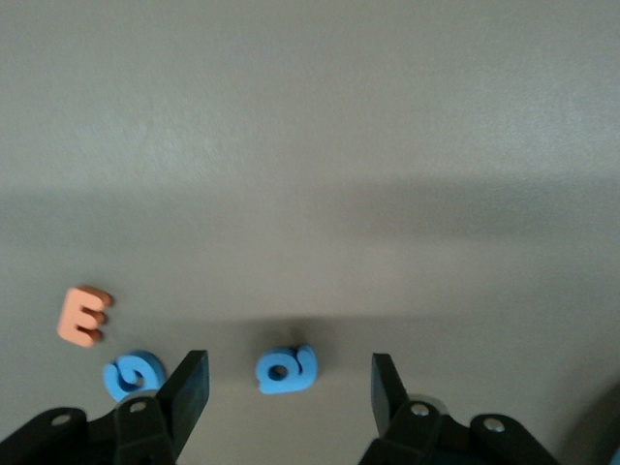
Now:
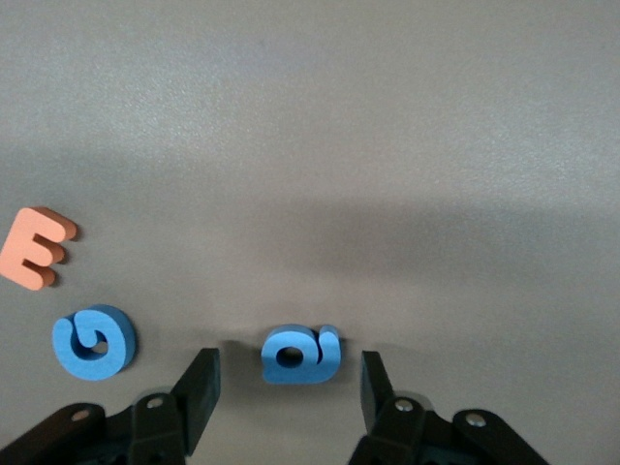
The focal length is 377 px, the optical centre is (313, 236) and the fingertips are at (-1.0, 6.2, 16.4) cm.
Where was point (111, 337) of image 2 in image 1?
[146, 374]
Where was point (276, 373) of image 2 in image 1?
[270, 385]
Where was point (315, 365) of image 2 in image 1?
[298, 376]
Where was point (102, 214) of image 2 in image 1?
[126, 282]
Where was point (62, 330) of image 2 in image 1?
[110, 373]
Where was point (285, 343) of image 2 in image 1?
[272, 363]
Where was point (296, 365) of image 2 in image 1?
[283, 378]
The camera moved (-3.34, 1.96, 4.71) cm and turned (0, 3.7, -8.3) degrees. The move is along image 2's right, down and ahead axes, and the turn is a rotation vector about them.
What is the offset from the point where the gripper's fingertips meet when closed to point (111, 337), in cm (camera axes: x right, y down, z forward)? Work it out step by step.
Match in image 1: (146, 374)
Lens distortion: small, but there's too little parallax to triangulate reliably
Depth ≈ 15.6 cm
Right of the camera = (x − centre x) × depth ÷ focal length = (111 − 313) × 15.6 ÷ 377 = -8.4 cm
Down from the camera = (y − centre y) × depth ÷ focal length = (337 − 236) × 15.6 ÷ 377 = 4.2 cm
Offset = (right, down, depth) − fingertips = (-8.4, 4.2, 15.6) − (-1.0, 6.2, 16.4) = (-7.4, -2.0, -0.8) cm
Is that point where the fingertips would close? no
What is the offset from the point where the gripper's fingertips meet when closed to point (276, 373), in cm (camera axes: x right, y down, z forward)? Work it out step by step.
Match in image 1: (270, 385)
Lens distortion: small
With the camera's turn undone = (270, 385) rotated by (0, -3.7, 8.3) degrees = (224, 377)
Parallax in x = 224 − 276 = -52 px
Pixels from centre = 224 − 313 = -89 px
Depth = (focal length × move right − pixels from centre × move ahead) ÷ parallax = (377 × (-3.34) − (-89) × 4.71) ÷ (-52) = (-1259.18 − (-419.19)) ÷ (-52) = -839.99 ÷ (-52) = 16.2 cm
Right of the camera = (x − centre x) × depth ÷ focal length = (276 − 313) × 16.2 ÷ 377 = -1.6 cm
Down from the camera = (y − centre y) × depth ÷ focal length = (373 − 236) × 16.2 ÷ 377 = 5.9 cm
Offset = (right, down, depth) − fingertips = (-1.6, 5.9, 16.2) − (-1.0, 6.2, 16.4) = (-0.6, -0.3, -0.2) cm
Is that point where the fingertips would close? yes
